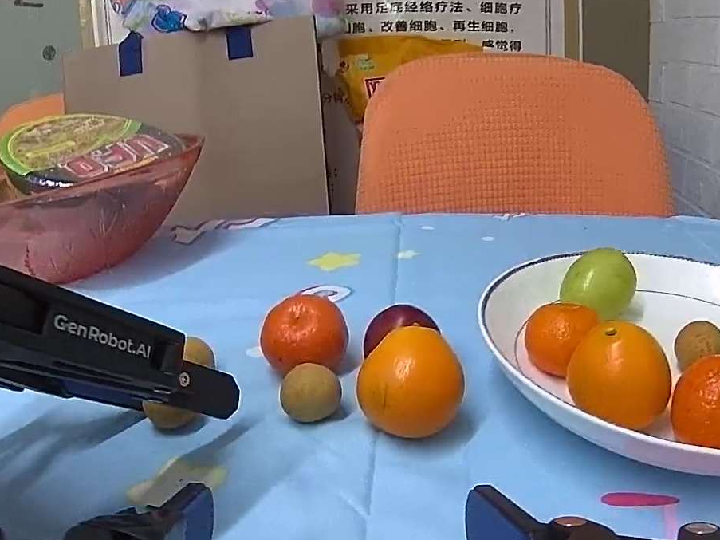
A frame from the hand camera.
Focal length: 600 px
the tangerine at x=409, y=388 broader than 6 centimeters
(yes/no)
No
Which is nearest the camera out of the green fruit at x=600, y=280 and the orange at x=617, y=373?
The orange
